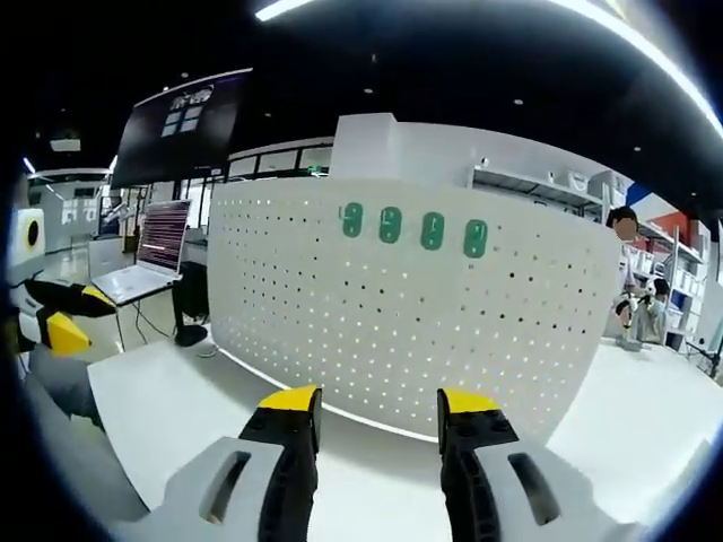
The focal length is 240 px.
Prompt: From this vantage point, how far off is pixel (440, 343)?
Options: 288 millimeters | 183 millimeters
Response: 288 millimeters

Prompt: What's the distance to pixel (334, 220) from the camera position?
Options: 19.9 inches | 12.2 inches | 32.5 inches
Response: 12.2 inches

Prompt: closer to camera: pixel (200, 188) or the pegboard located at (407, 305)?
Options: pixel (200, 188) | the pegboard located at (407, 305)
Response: the pegboard located at (407, 305)

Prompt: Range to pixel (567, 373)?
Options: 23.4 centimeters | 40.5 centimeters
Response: 23.4 centimeters

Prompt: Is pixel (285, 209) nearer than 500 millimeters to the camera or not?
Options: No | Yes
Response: Yes

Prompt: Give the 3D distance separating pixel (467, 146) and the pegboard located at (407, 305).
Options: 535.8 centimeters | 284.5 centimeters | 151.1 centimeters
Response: 284.5 centimeters

